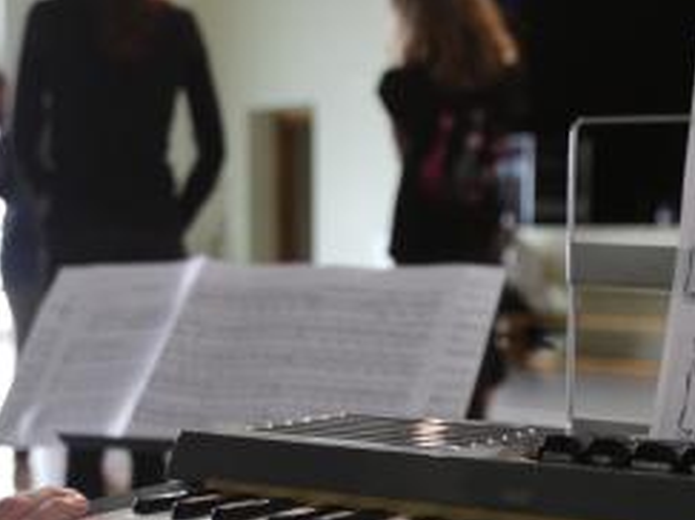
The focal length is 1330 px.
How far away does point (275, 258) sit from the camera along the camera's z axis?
11.6 metres

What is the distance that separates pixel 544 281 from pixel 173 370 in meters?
7.09

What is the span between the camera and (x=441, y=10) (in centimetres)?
285

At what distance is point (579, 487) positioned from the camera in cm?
72

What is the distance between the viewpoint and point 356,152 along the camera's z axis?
10243 millimetres

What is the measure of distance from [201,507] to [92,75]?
1.91 m

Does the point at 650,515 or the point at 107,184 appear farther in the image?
the point at 107,184

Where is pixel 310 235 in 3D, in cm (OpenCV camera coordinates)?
(-32, -21, 1165)

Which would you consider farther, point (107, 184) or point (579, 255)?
point (107, 184)

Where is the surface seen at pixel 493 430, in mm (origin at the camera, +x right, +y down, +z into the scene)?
(104, 121, 934)

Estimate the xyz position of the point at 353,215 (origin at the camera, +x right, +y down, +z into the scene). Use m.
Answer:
(0.04, -0.33, 10.23)

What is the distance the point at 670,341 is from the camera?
90 cm

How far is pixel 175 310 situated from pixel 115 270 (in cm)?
15

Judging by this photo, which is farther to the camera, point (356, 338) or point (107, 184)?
point (107, 184)

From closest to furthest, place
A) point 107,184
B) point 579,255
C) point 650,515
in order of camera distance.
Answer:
point 650,515 < point 579,255 < point 107,184

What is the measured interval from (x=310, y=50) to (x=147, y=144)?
26.6 feet

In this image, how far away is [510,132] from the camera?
3.04 meters

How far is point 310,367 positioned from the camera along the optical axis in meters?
1.43

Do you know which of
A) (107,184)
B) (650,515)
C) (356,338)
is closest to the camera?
(650,515)

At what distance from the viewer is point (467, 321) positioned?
1.39 m

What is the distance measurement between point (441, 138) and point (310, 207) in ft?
29.6

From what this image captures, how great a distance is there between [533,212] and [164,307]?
7622 mm

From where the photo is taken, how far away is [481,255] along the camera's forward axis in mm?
2937
